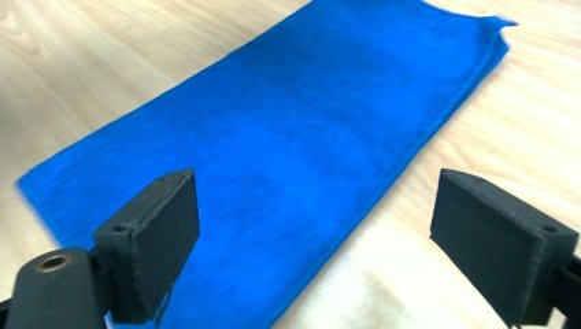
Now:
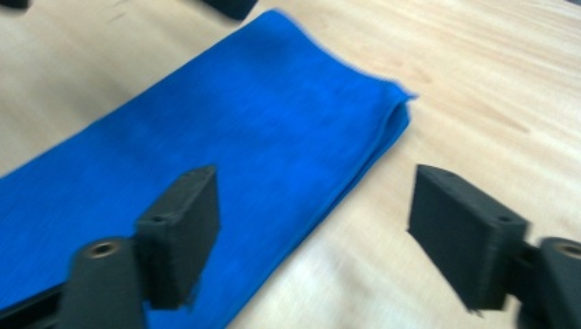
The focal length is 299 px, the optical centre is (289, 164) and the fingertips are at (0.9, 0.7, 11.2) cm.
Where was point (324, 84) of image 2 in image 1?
[420, 26]
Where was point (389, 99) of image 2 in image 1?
[488, 33]
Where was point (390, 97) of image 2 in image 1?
[489, 29]
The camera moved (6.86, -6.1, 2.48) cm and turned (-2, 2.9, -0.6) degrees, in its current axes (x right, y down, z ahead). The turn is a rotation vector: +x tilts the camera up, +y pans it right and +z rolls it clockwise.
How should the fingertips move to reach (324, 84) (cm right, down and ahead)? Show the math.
Match in image 1: (420, 26)
Lens distortion: small
With the camera's turn undone = (420, 26) rotated by (2, -2.9, 0.6) degrees = (406, 17)
Shift in x = 406 − 324 = 82 px
Pixels from centre = 406 − 289 = 117 px
Depth = (focal length × move right − pixels from centre × move ahead) ÷ shift = (299 × 6.86 − 117 × 2.48) ÷ 82 = (2051.14 − 290.16) ÷ 82 = 1760.98 ÷ 82 = 21.5 cm
Right of the camera = (x − centre x) × depth ÷ focal length = (324 − 289) × 21.5 ÷ 299 = 2.5 cm
Down from the camera = (y − centre y) × depth ÷ focal length = (84 − 164) × 21.5 ÷ 299 = -5.8 cm
Offset = (right, down, depth) − fingertips = (2.5, -5.8, 21.5) − (0.9, 0.7, 11.2) = (1.6, -6.5, 10.3) cm
Would the fingertips close on that exact spot? no
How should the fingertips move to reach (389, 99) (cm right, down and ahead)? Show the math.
Match in image 1: (488, 33)
Lens distortion: small
With the camera's turn undone = (488, 33) rotated by (2, -2.9, 0.6) degrees = (471, 27)
Shift in x = 471 − 389 = 82 px
Pixels from centre = 471 − 289 = 182 px
Depth = (focal length × move right − pixels from centre × move ahead) ÷ shift = (299 × 6.86 − 182 × 2.48) ÷ 82 = (2051.14 − 451.36) ÷ 82 = 1599.78 ÷ 82 = 19.5 cm
Right of the camera = (x − centre x) × depth ÷ focal length = (389 − 289) × 19.5 ÷ 299 = 6.5 cm
Down from the camera = (y − centre y) × depth ÷ focal length = (99 − 164) × 19.5 ÷ 299 = -4.2 cm
Offset = (right, down, depth) − fingertips = (6.5, -4.2, 19.5) − (0.9, 0.7, 11.2) = (5.6, -4.9, 8.3) cm
Would the fingertips close on that exact spot? no
